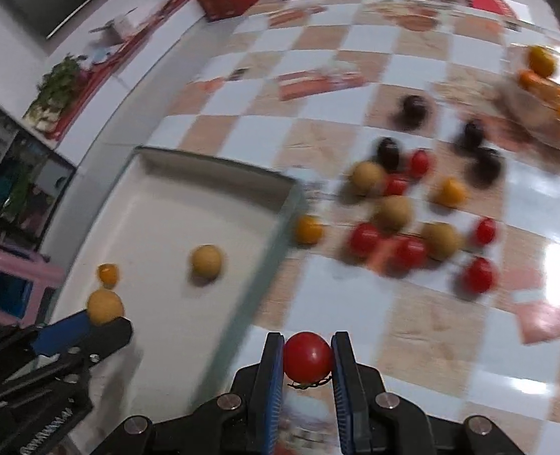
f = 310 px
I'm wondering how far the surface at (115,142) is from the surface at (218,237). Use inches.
63.4
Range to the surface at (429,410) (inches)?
5.8
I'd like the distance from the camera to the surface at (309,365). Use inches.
3.9
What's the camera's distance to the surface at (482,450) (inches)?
1.7
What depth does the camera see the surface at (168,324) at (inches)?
9.2
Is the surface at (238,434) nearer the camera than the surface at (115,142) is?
yes
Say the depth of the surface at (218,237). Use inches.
10.0
